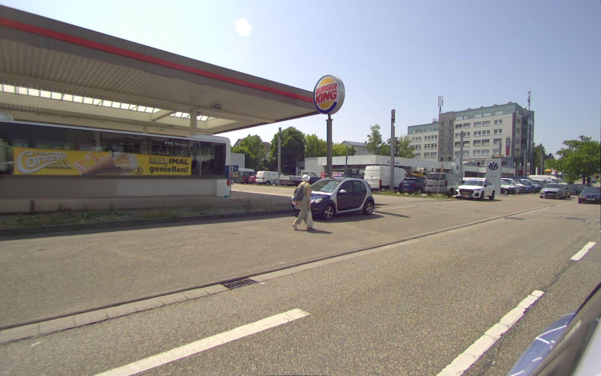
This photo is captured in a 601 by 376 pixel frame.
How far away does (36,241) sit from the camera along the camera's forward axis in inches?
257

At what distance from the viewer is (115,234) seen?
7.46 m

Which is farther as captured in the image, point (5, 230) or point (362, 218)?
point (362, 218)

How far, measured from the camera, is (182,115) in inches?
956

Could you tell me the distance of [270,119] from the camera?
20790 millimetres

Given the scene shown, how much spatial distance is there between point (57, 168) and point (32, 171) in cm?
56

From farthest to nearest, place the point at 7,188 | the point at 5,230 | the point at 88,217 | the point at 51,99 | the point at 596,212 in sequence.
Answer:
the point at 51,99
the point at 596,212
the point at 7,188
the point at 88,217
the point at 5,230

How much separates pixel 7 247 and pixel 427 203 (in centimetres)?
1824

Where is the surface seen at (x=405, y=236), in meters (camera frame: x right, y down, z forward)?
(3.11, 1.43, 8.85)

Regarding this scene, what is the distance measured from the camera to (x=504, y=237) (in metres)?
8.79

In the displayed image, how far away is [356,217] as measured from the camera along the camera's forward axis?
11.8 meters

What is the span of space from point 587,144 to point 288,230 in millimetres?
69949

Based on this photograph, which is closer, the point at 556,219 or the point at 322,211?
the point at 322,211

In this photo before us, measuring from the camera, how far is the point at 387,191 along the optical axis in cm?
2741

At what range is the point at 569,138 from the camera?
193 ft

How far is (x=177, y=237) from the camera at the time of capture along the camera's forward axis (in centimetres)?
740

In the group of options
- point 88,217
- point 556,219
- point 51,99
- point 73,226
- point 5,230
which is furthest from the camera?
point 51,99

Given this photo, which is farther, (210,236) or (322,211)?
(322,211)

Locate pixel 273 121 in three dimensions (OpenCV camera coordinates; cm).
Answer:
(-157, -413, 2131)

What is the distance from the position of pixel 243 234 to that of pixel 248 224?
1432mm

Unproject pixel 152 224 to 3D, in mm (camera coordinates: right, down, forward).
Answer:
(-4082, 1105, 8825)

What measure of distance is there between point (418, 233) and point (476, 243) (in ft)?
5.60

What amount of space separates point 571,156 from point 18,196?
71690mm
